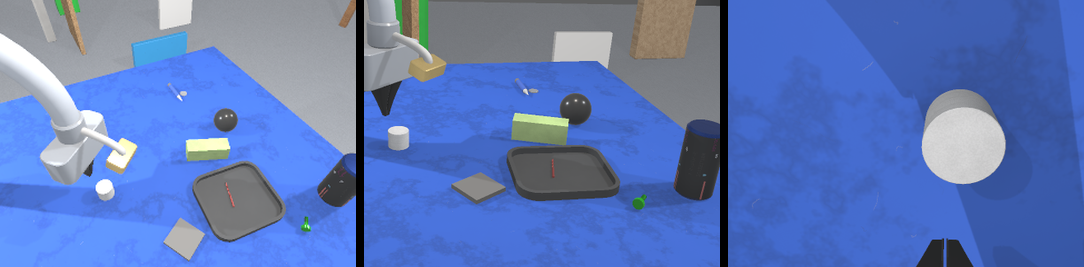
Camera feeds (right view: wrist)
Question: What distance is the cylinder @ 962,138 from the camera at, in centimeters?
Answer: 12.4 cm

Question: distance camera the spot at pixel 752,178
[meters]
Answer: 0.182 m

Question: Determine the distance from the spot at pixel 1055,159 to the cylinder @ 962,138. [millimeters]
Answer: 68 mm

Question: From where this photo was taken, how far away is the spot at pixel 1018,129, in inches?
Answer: 6.0 in

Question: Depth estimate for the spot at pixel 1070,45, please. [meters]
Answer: 0.132 m

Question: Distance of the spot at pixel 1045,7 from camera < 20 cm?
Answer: yes

